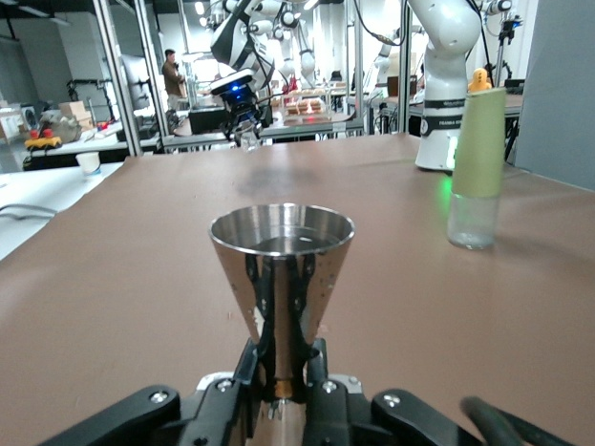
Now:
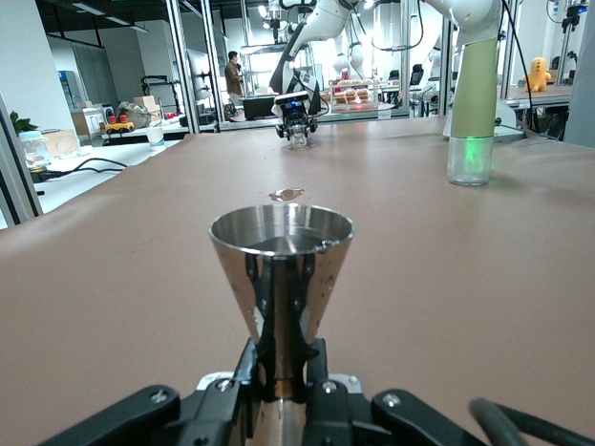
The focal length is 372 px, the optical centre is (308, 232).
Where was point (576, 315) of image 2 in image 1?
out of view
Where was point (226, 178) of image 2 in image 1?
[186, 235]
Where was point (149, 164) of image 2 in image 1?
[85, 208]
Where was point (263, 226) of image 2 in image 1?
moved
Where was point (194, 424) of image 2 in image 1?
on the gripper
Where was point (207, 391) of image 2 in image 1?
on the gripper
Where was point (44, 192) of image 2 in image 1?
out of view
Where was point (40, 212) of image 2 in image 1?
out of view
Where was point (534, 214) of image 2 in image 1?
[566, 304]
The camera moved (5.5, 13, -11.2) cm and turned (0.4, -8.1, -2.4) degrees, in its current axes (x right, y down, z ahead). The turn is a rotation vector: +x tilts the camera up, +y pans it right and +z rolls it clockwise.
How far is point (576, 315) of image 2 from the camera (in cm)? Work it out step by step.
Same point in image 1: out of view, so can't triangulate
Depth by eye ≈ 29.7 cm
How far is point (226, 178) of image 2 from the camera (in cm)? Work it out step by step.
Same point in image 1: (186, 235)
Lens distortion: small
With the camera's turn undone = (186, 235) rotated by (-0.4, 8.1, 2.4) degrees = (242, 234)
Shift in y = 234 - 178 = 56 px
Pixels from centre = 234 - 232 = 2 px
Depth = (focal length × move down - pixels from centre × move ahead) / shift = (372 × 13 - 2 × (-11.2)) / 56 = (4836 - (-22.4)) / 56 = 4858.4 / 56 = 86.8 cm
